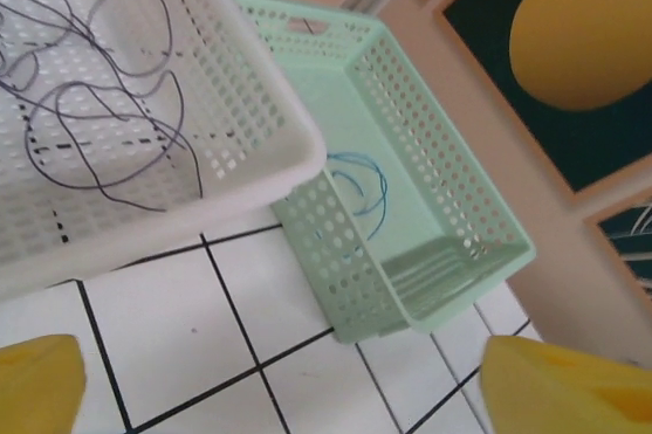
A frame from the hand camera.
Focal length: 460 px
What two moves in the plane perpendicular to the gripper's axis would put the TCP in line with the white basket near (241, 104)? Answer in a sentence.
Move 2.9cm to the left and 3.0cm down.
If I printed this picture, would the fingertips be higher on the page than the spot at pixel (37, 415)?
Yes.
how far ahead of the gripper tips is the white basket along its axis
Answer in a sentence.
The white basket is 28.4cm ahead.
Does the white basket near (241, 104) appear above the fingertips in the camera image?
Yes.
